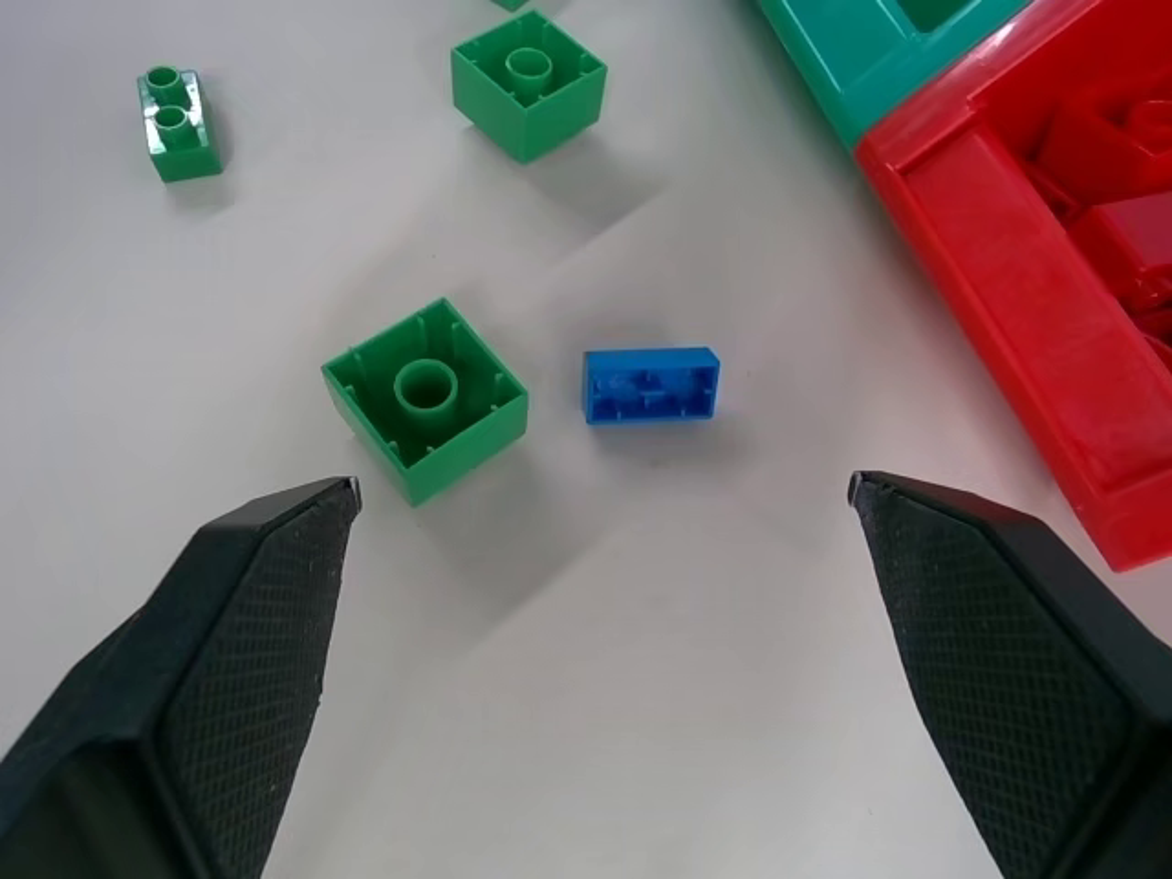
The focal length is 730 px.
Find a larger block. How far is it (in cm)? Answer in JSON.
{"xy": [982, 182], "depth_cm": 16.7}
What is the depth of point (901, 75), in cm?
18.2
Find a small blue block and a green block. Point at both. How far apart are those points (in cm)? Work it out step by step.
Small blue block: at (649, 385), depth ~ 17.4 cm
Green block: at (422, 392), depth ~ 16.7 cm
Offset in the image plane ~ 5.3 cm
Depth offset = 17.4 - 16.7 = 0.7 cm
Total distance = sqrt(offset in the image plane**2 + depth offset**2) = sqrt(5.3**2 + 0.7**2) = 5.3 cm
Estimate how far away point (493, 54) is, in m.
0.20
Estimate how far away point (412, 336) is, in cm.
16.7
